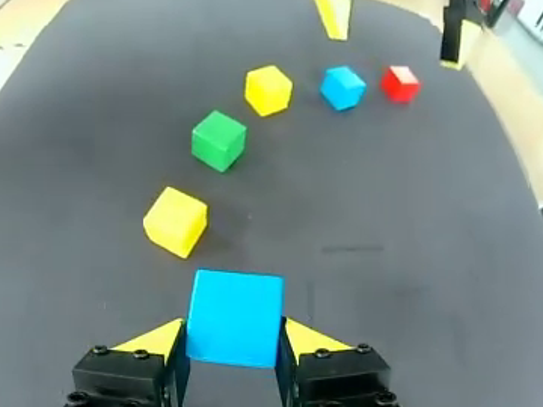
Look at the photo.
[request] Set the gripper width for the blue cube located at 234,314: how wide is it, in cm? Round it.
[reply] Probably around 3 cm.
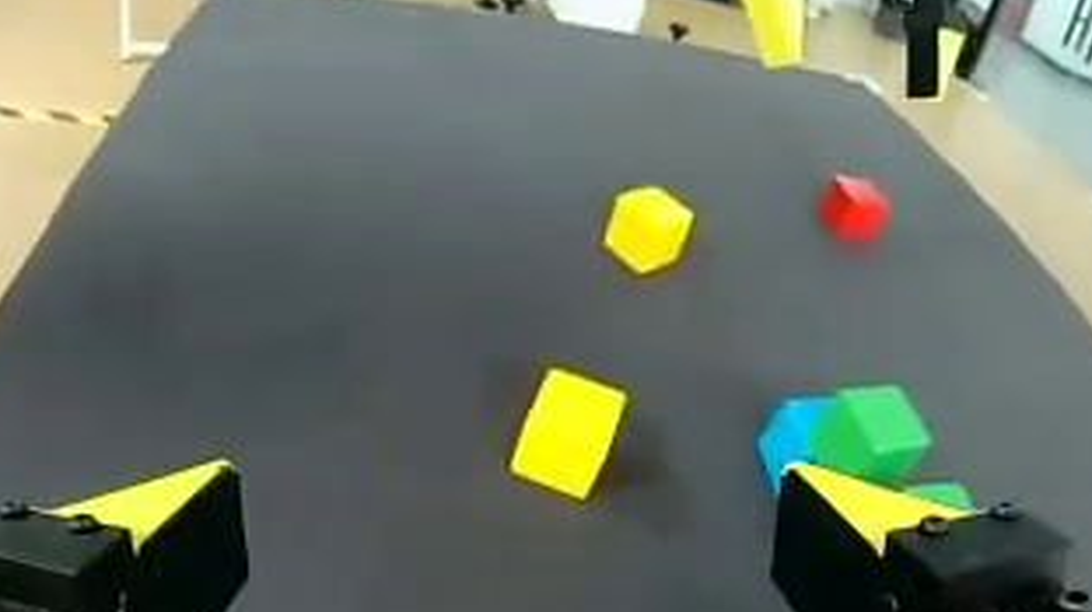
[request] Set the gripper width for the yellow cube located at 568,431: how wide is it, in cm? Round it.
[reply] Probably around 3 cm.
